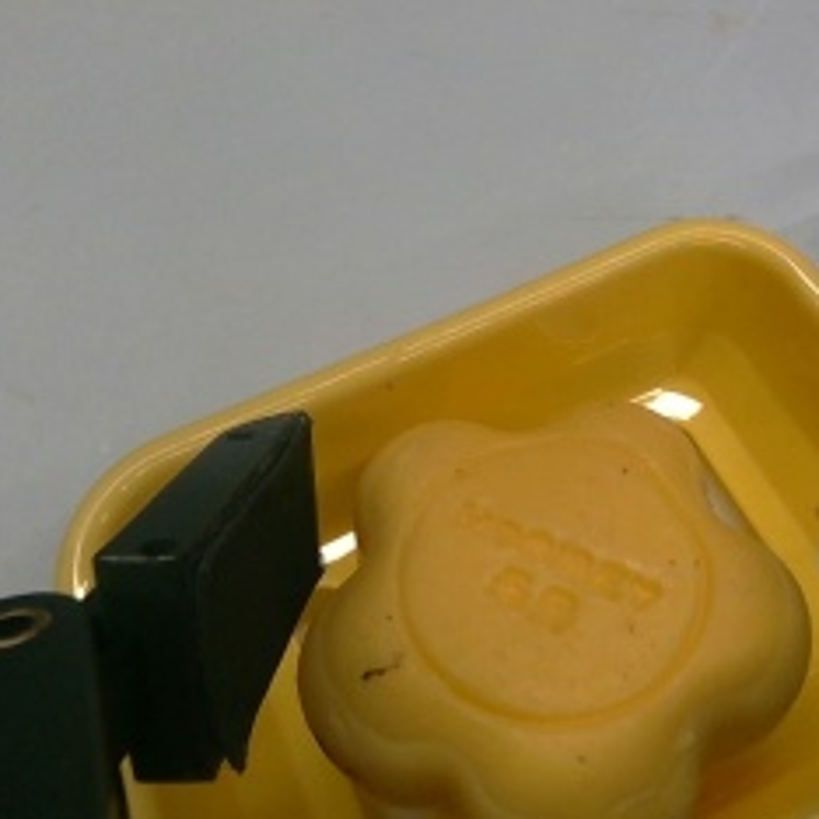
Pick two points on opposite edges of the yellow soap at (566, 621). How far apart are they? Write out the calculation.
Physical size ≈ 5.7 cm
Edges: (358, 550), (792, 699)
Size in pixels = √((792 - 358)² + (699 - 550)²) = 459 px
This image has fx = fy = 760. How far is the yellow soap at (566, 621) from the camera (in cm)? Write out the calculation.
Distance from the camera = focal length · physical size / size in pixels = 760 · 5.7 / 459 = 9.4 cm
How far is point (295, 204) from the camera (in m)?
0.18
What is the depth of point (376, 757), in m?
0.09
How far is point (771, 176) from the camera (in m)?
0.18
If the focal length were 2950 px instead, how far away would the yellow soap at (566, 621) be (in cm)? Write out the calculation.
Distance from the camera = focal length · physical size / size in pixels = 2950 · 5.7 / 459 = 36.6 cm
